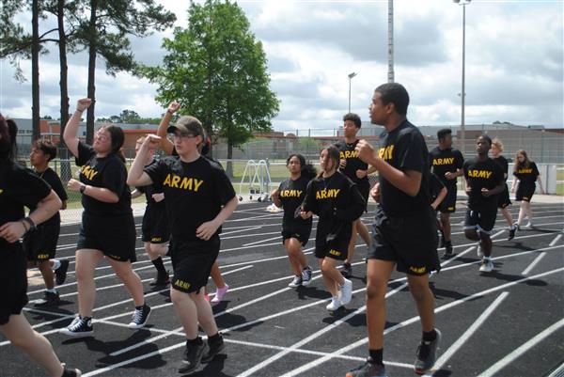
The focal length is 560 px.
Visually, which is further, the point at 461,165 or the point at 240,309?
the point at 461,165

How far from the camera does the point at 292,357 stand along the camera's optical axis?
179 inches

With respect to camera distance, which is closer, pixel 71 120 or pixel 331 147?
pixel 71 120

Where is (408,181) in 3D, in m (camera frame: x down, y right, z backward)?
(-0.05, 0.87, -3.85)

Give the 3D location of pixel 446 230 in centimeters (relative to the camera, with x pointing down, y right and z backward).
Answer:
(70, 273, -922)

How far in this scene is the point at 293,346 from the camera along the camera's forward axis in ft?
15.8

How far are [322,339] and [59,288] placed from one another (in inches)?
147

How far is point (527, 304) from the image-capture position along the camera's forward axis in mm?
6293

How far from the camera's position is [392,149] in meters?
4.06

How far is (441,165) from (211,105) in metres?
29.9

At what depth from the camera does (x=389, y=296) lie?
6543 mm

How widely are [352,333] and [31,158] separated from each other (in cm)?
383

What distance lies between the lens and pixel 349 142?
25.8 feet

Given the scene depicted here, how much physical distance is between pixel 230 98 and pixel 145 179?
34504 millimetres

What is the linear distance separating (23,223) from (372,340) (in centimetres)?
244

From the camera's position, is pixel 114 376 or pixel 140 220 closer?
pixel 114 376

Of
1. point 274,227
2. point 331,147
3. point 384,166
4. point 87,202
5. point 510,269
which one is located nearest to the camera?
point 384,166

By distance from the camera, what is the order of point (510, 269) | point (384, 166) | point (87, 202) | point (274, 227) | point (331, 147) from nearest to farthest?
point (384, 166), point (87, 202), point (331, 147), point (510, 269), point (274, 227)

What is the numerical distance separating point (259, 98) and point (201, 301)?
115ft

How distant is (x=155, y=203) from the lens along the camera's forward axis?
6996 millimetres

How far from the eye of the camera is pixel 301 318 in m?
5.69

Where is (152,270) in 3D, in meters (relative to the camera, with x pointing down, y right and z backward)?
(1.19, -1.88, -8.12)

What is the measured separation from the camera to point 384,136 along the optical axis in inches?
167
